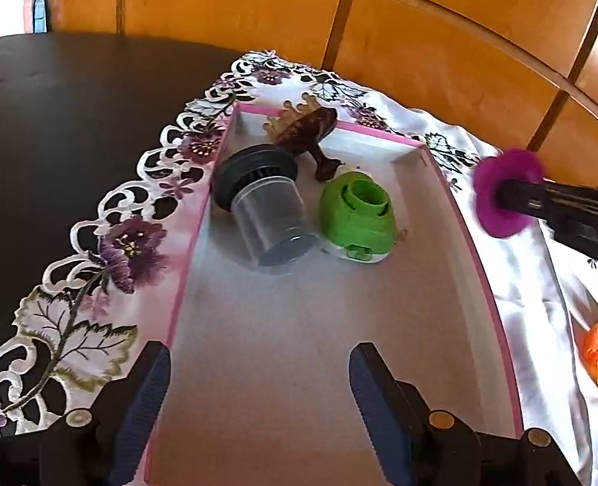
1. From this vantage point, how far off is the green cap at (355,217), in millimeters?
about 220 mm
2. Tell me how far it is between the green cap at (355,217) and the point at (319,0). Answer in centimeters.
about 41.6 cm
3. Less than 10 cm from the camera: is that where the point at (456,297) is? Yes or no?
no
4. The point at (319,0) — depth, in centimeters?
about 44.8 cm
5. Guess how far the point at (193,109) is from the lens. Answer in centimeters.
about 33.9 cm
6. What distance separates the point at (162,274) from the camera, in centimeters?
about 20.2 cm
